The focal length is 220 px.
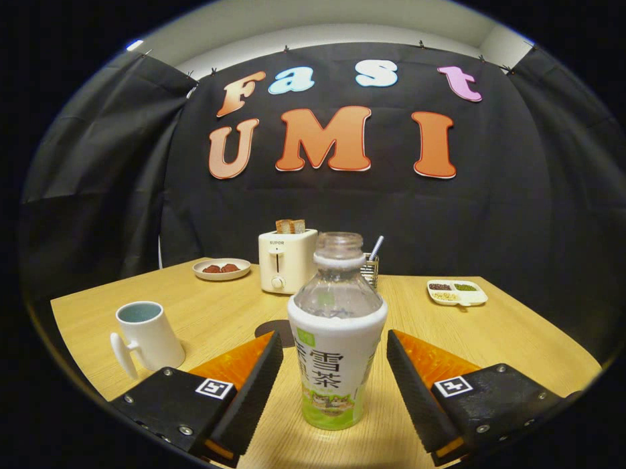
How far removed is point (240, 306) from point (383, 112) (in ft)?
2.455

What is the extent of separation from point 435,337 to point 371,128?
672mm

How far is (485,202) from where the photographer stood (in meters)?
0.526

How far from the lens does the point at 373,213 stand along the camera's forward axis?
642 mm

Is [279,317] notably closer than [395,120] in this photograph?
Yes

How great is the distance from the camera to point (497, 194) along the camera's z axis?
505mm

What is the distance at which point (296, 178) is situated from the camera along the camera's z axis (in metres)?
0.707

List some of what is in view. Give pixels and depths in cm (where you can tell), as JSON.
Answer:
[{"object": "small plate", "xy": [222, 268]}, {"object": "white toaster", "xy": [287, 261], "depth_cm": 47.0}, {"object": "metal holder", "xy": [371, 269], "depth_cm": 48.2}, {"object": "white cup", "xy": [145, 334]}, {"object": "wooden table", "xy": [504, 336], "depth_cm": 21.4}, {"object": "dark round coaster", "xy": [274, 327]}]

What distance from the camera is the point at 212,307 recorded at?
36.9 centimetres

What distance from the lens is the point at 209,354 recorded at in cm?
23.9

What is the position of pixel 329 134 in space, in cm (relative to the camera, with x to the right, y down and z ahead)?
(4.7, -37.9, 65.0)

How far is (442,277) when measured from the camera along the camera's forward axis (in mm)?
586

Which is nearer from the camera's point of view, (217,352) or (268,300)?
(217,352)

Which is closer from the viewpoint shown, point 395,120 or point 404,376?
point 404,376

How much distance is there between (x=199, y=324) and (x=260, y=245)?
0.796 ft

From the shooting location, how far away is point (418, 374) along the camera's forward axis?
76mm

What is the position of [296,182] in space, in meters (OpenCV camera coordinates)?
(-0.055, -0.198, 0.708)

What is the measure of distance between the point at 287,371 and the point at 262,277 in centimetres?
28.4
